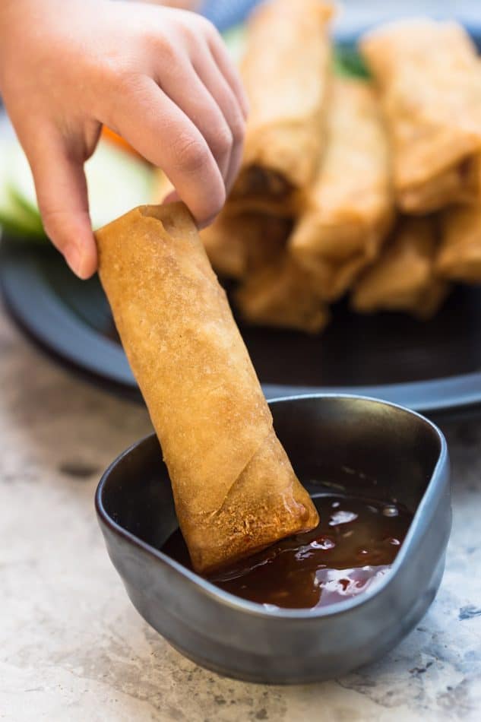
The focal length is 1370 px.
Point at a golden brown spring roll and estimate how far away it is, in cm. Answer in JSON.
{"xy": [199, 388], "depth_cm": 33.9}
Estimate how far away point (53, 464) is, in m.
0.444
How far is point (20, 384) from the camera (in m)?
0.502
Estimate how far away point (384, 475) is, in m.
0.354
